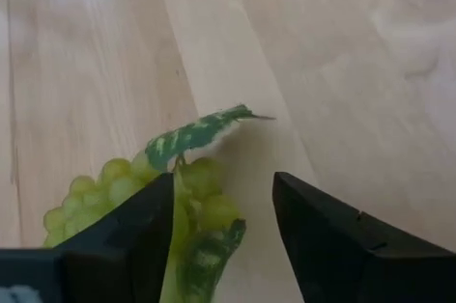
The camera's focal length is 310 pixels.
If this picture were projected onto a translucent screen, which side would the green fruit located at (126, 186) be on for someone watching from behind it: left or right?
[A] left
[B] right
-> B
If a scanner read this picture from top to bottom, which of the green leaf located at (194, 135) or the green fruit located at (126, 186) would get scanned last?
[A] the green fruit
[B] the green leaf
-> A
